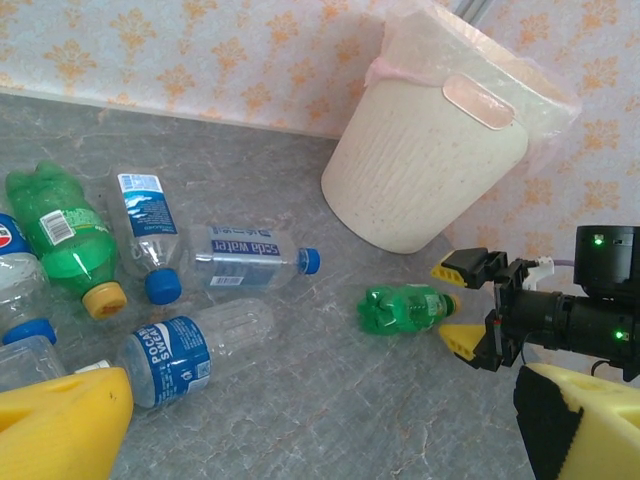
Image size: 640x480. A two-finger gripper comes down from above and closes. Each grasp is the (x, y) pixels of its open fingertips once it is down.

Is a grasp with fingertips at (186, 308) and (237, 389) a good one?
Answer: Yes

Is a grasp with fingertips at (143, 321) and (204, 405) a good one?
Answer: Yes

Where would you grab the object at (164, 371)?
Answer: [[180, 313], [221, 393]]

